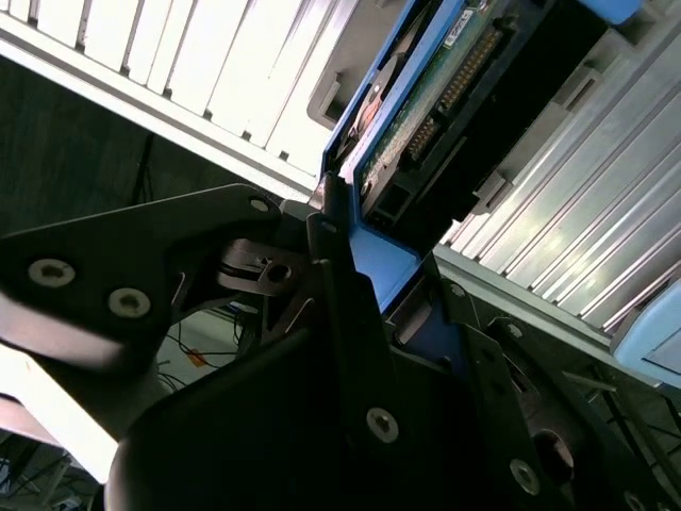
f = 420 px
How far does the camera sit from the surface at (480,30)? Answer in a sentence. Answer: That's 0.106 m.
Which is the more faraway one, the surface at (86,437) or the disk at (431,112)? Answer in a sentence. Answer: That would be the disk at (431,112).
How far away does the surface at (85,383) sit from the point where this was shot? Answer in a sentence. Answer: The camera is 0.067 m from the surface at (85,383).
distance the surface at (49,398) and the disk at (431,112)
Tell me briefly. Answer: Roughly 0.107 m in a straight line.
